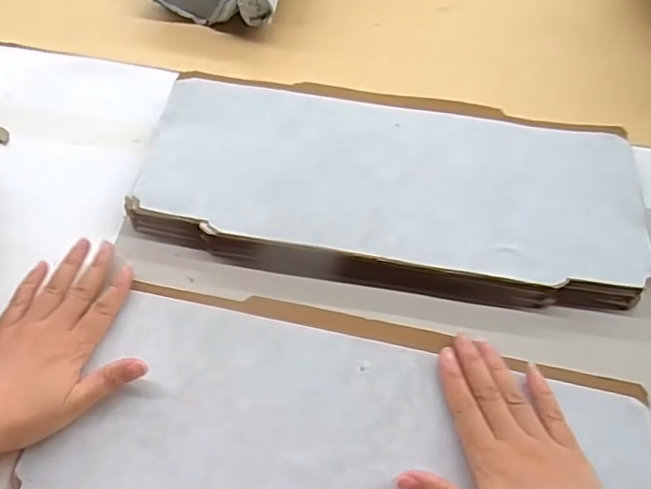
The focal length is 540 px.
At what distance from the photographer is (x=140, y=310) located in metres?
0.424

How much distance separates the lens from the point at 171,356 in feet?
1.342

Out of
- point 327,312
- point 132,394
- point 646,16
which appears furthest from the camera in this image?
point 646,16

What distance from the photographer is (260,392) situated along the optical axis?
1.308 ft

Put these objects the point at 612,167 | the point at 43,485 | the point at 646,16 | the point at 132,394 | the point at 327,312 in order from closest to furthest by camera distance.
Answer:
the point at 43,485 < the point at 132,394 < the point at 327,312 < the point at 612,167 < the point at 646,16

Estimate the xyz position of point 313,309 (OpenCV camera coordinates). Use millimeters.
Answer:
(-11, 53, 440)

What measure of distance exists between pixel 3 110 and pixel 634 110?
655 millimetres

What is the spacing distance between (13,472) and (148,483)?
0.092 metres

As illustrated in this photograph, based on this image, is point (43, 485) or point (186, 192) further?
point (186, 192)

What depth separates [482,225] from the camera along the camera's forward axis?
463 mm

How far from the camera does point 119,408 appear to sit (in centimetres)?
37.9

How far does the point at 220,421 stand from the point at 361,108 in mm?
313

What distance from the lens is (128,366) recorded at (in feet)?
1.240

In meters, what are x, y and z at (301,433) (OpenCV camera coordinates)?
(-0.018, 0.134, 0.382)

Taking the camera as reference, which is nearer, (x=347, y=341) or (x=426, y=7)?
(x=347, y=341)

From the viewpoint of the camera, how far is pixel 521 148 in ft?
1.645

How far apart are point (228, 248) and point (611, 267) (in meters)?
0.310

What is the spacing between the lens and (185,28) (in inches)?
24.56

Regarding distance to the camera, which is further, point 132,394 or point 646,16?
point 646,16

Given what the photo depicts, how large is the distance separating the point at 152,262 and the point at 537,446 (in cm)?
32.1

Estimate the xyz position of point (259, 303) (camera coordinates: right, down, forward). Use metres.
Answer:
(-0.055, 0.049, 0.439)

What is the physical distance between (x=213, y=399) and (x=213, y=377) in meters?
0.018

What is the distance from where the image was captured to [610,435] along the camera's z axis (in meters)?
0.405
